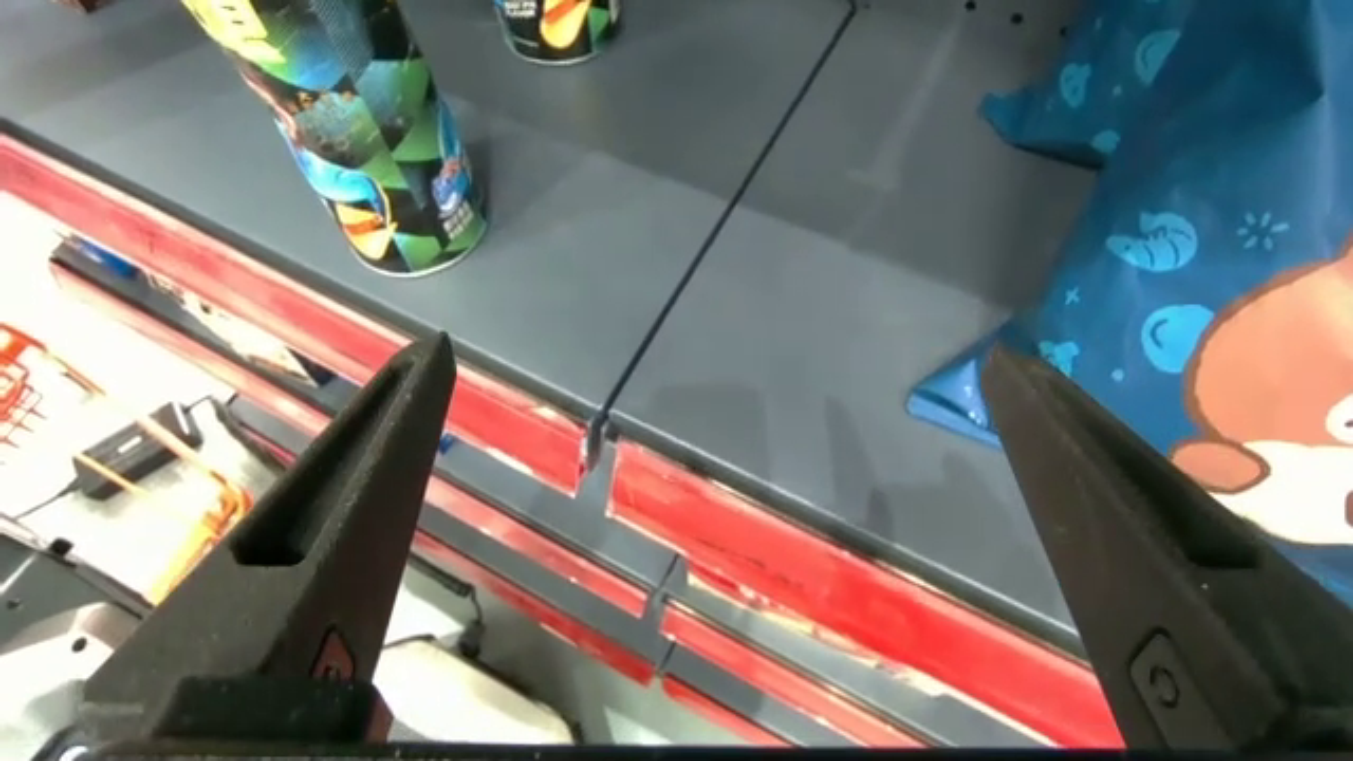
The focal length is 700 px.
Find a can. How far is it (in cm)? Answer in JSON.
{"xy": [326, 56], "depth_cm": 21.0}
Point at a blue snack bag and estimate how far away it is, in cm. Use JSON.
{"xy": [1068, 117], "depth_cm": 29.9}
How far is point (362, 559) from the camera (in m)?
0.085
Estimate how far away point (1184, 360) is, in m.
0.203
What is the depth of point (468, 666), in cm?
95.2
